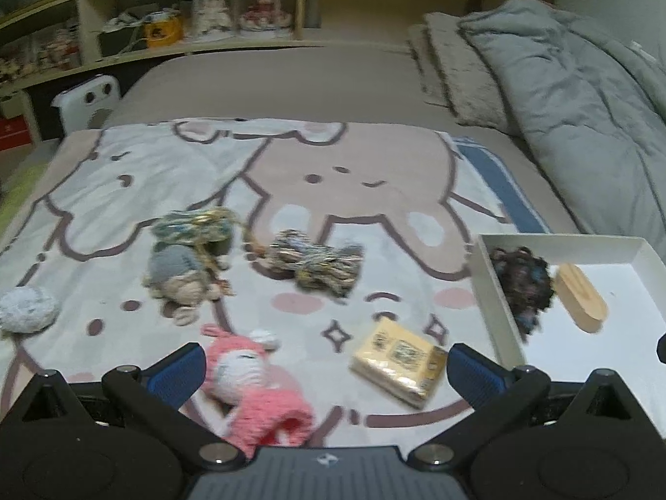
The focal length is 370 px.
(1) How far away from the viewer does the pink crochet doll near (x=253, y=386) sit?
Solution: 0.251m
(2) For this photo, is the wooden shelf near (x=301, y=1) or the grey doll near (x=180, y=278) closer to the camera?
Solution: The grey doll
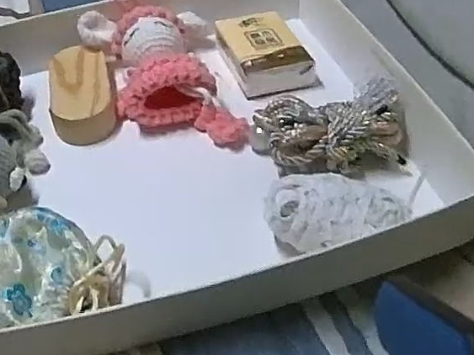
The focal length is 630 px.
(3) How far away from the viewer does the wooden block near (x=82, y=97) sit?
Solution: 0.433m
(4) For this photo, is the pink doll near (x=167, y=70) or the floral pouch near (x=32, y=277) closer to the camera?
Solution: The floral pouch
